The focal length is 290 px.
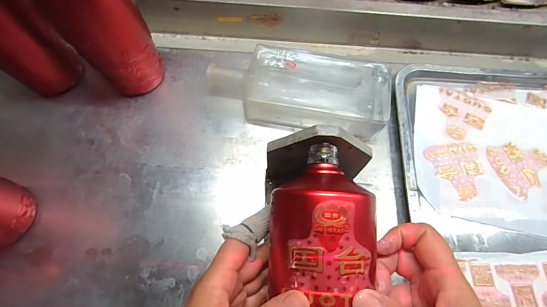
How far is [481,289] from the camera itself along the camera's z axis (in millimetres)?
306

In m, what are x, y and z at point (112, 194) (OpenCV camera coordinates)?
(-0.190, 0.049, 0.341)

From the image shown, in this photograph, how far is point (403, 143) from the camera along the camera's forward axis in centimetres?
35.3

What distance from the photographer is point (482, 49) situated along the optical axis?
18.47 inches

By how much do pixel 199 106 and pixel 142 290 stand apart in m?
0.228

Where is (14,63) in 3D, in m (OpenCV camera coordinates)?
(-0.316, -0.110, 0.351)

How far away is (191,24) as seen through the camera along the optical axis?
18.21 inches

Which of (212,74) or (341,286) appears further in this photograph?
(212,74)

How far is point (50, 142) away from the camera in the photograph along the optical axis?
365mm

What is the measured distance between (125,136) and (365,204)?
12.14 inches

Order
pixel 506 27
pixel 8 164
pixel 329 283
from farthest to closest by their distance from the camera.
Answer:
pixel 506 27, pixel 8 164, pixel 329 283

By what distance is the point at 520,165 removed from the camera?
362mm

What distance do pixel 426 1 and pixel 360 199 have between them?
38.1 cm

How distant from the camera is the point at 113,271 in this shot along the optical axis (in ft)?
1.008

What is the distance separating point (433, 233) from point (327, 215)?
0.088 metres

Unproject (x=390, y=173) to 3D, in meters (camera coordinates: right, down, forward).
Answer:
(0.145, 0.025, 0.357)

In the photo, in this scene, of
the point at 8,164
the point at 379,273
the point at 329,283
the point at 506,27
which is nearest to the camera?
the point at 329,283

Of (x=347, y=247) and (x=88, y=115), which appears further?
(x=88, y=115)

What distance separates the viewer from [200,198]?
0.340 meters

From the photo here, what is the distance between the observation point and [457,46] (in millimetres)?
455

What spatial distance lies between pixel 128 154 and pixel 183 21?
235mm

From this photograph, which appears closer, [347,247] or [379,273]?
[347,247]
